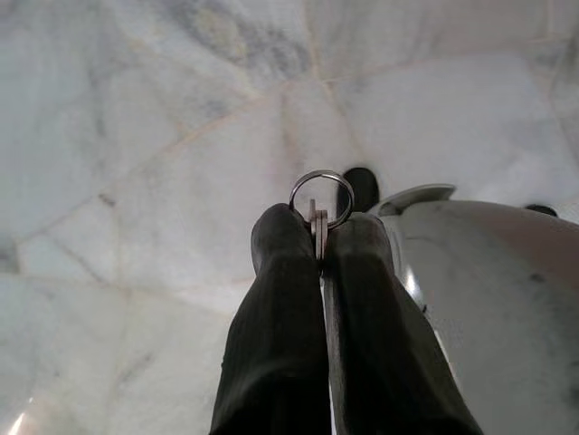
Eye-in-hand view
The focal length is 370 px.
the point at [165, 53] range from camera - 64 cm.
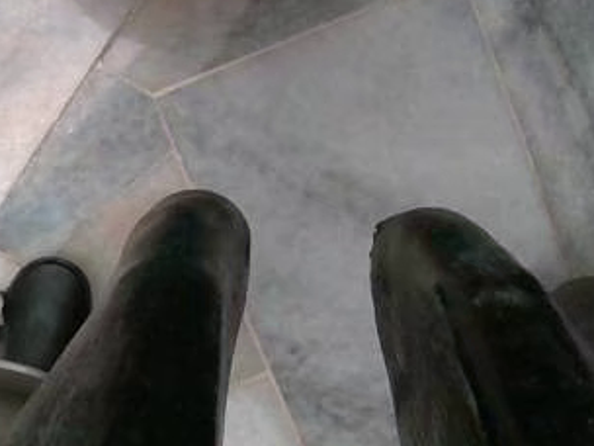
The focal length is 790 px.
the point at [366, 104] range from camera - 67 cm.
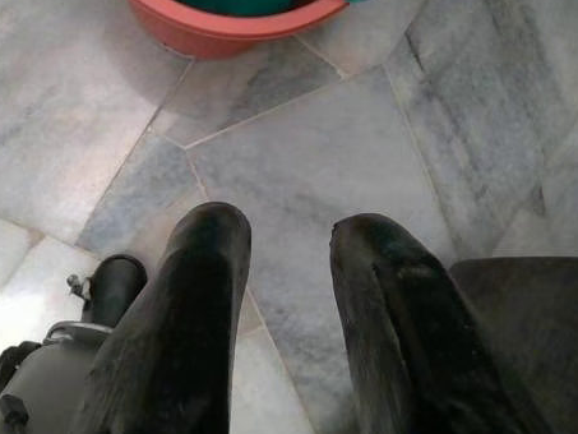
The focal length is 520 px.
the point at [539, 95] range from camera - 76 cm.
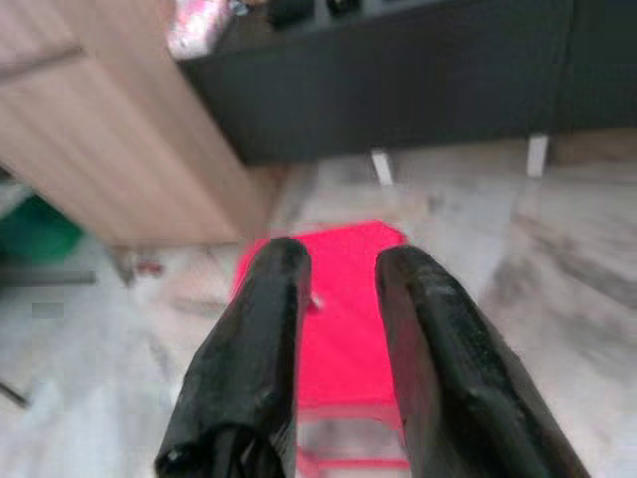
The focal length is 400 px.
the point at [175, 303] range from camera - 124 cm.
